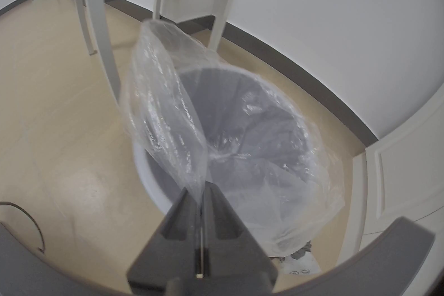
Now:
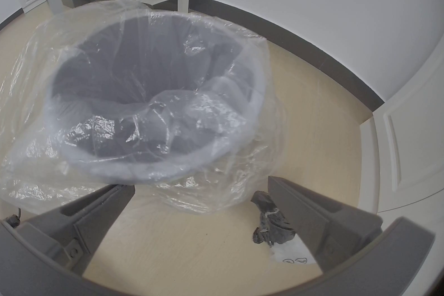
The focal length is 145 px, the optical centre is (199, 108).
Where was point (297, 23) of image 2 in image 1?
[309, 61]
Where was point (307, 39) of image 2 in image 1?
[316, 77]
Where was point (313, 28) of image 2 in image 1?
[324, 68]
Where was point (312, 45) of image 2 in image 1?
[320, 82]
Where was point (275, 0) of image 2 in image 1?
[293, 37]
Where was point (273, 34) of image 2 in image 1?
[286, 67]
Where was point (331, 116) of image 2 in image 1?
[330, 149]
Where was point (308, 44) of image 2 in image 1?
[316, 80]
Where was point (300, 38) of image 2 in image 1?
[310, 74]
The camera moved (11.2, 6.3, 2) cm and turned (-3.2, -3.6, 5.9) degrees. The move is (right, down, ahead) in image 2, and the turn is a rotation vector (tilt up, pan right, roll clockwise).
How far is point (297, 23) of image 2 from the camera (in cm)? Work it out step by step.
In image 1: (309, 61)
Lens distortion: too large to triangulate
Depth by eye ≈ 52.7 cm
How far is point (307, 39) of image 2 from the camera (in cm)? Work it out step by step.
In image 1: (316, 77)
Lens distortion: too large to triangulate
Depth by eye ≈ 54.3 cm
